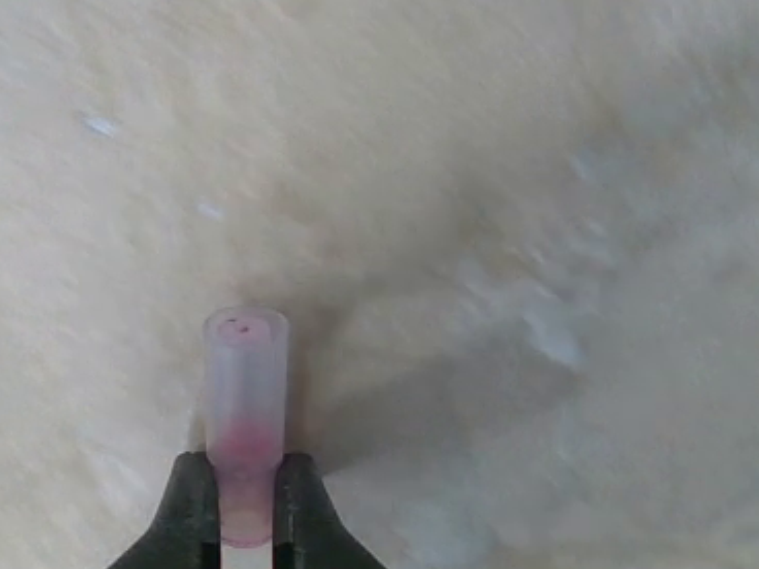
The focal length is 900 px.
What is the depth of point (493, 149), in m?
0.13
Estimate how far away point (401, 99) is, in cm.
12.5
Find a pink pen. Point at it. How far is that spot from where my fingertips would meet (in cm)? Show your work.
Where the fingertips would meet: at (250, 476), depth ≈ 15.0 cm
Pink pen: at (246, 332), depth ≈ 13.4 cm
Forward = object depth - fingertip depth = 13.4 - 15.0 = -1.6 cm
Right of the fingertips ≈ 0.0 cm
Down from the fingertips ≈ -2.3 cm
Total distance = √(forward² + right² + down²) = √((-1.6)² + 0.0² + (-2.3)²) = 2.8 cm
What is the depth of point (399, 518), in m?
0.16
